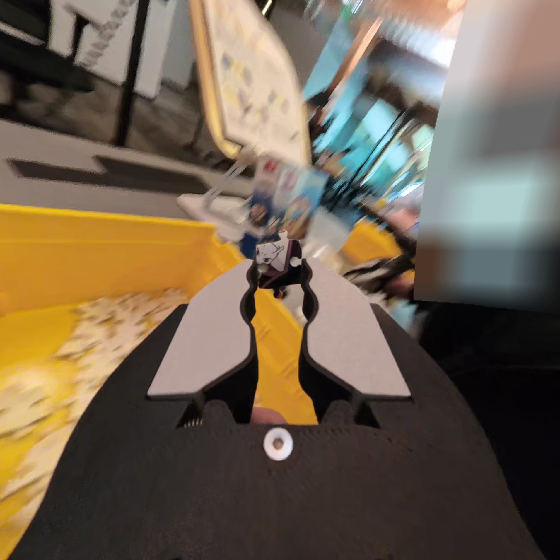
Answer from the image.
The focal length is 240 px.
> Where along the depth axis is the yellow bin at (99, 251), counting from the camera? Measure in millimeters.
222 mm
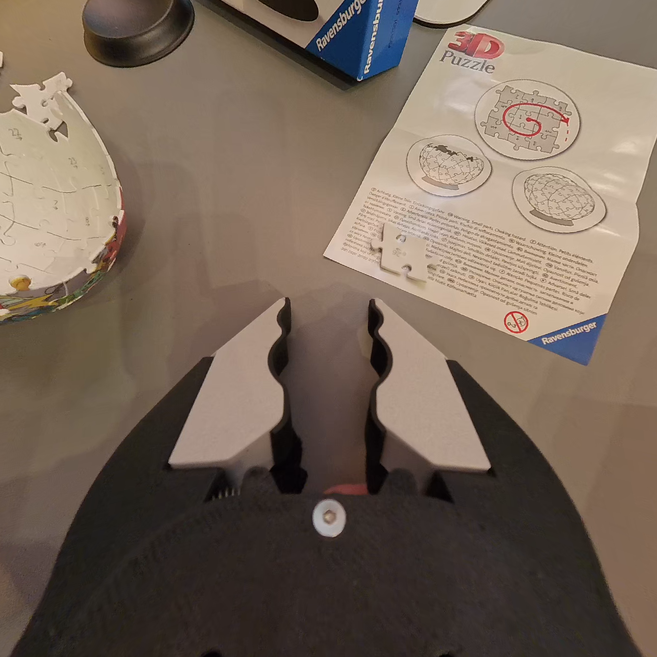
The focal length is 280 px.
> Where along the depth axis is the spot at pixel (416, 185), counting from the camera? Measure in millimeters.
172 mm
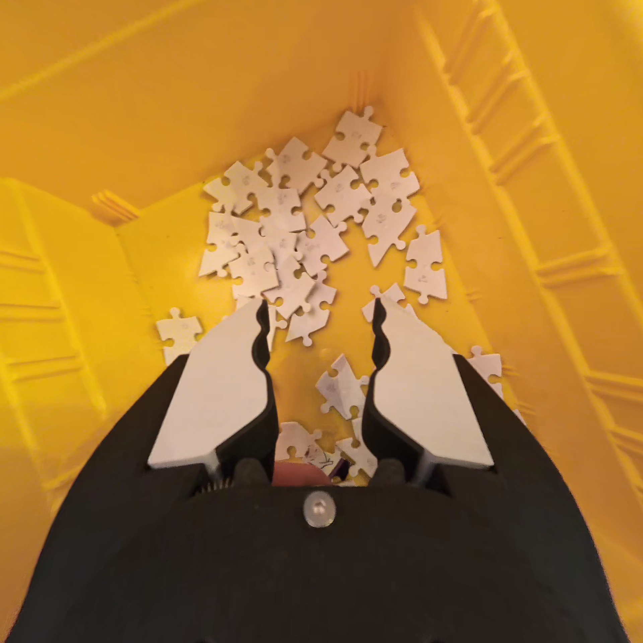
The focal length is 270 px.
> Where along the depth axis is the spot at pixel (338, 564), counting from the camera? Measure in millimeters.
43 mm
